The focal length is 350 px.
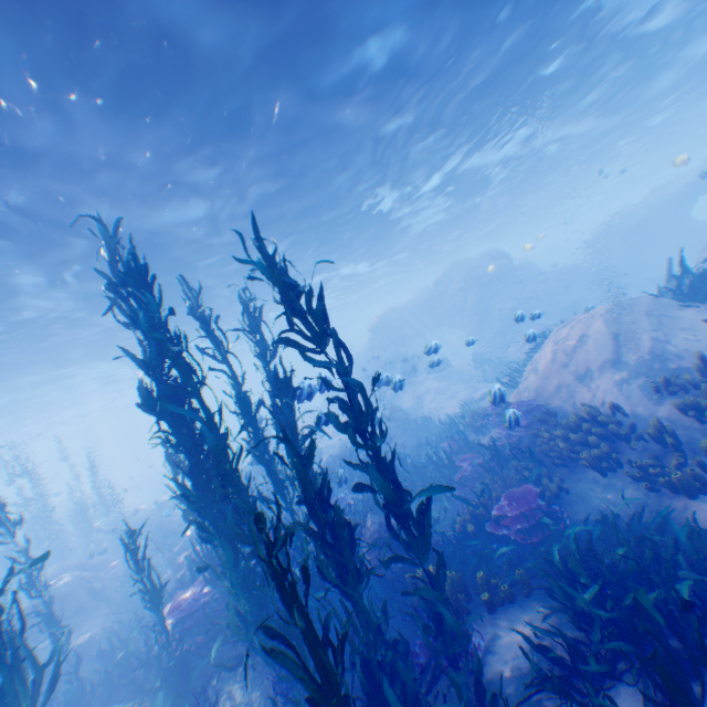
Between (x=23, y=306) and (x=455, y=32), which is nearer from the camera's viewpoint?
(x=455, y=32)

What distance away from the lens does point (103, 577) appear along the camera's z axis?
49.2 ft

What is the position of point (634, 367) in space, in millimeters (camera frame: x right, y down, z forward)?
(7015, 345, 8820)

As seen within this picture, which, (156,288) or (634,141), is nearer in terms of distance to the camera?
(156,288)

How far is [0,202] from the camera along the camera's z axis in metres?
9.48

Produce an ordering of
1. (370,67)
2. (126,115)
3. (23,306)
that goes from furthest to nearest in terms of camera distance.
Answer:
1. (23,306)
2. (370,67)
3. (126,115)

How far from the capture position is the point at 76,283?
48.8 ft

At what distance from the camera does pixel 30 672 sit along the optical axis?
308 inches

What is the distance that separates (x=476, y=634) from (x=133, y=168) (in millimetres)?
13781

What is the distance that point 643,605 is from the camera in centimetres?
402

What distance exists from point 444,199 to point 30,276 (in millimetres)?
21947

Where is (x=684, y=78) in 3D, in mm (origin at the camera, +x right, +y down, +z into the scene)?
(18967, -15738, 20266)

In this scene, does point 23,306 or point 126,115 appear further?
point 23,306

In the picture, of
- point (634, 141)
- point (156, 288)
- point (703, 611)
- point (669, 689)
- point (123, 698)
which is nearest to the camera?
point (669, 689)

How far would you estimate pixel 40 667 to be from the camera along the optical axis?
4.86m

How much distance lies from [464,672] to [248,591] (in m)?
3.57

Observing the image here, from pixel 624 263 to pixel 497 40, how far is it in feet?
82.9

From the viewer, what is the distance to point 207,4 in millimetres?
7000

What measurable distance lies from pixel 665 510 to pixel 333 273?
1032 inches

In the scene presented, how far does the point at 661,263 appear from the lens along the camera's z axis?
2739 centimetres

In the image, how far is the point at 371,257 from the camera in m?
29.8

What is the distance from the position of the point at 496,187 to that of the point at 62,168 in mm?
24989

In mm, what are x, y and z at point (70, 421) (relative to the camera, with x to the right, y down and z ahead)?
(-37548, 9003, 46844)
